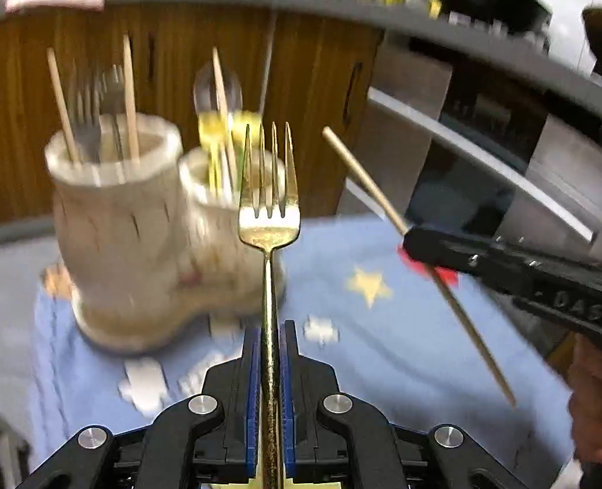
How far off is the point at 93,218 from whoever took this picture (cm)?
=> About 17.2 cm.
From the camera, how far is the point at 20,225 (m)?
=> About 0.910 m.
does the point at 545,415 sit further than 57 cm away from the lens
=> No.
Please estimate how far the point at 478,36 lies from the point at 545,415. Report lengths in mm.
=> About 513 mm.
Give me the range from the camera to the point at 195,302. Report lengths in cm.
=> About 26.7 cm.
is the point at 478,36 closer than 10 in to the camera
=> No.
